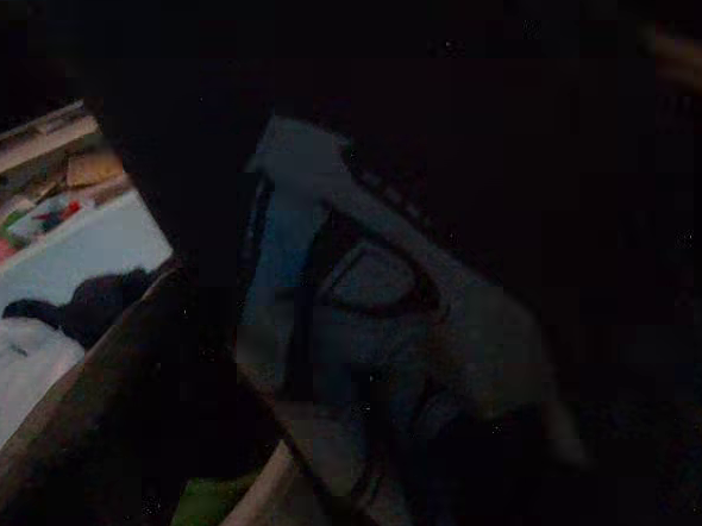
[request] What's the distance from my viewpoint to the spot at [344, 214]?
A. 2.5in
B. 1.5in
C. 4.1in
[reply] A
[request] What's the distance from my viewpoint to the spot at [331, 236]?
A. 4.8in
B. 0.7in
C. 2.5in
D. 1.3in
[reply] C
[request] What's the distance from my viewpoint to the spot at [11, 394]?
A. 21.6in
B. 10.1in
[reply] B
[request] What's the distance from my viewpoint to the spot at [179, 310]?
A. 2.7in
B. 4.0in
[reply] A
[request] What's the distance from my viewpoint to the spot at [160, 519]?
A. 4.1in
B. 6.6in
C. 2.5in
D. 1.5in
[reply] C
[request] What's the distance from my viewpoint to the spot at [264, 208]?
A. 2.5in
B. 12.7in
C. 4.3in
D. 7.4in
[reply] A
